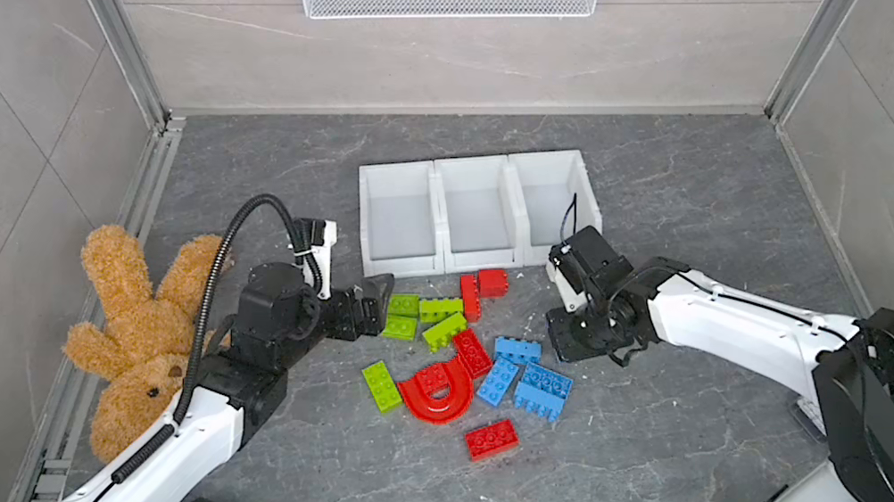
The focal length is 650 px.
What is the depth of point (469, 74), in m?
1.201
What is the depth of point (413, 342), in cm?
93.5
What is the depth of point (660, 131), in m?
1.208
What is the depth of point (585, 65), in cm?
119.7
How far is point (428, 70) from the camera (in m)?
1.196
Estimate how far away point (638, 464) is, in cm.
83.4
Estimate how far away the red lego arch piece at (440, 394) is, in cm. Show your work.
Edges: (416, 418), (464, 370)
Physical size ~ 9.0 cm
Size in the image = sqrt((464 - 416)**2 + (418 - 370)**2) = 68 px
Depth = focal length * physical size / size in the image = 650 * 9.0 / 68 = 86.0 cm
